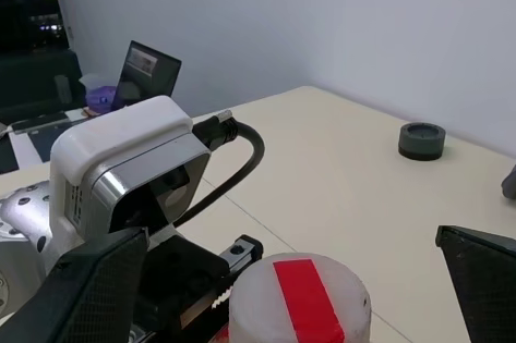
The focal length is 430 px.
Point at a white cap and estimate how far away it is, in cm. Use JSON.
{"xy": [300, 314], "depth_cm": 11.6}
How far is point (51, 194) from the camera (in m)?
0.159
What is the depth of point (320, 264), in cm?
13.2
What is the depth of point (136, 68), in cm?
107.7
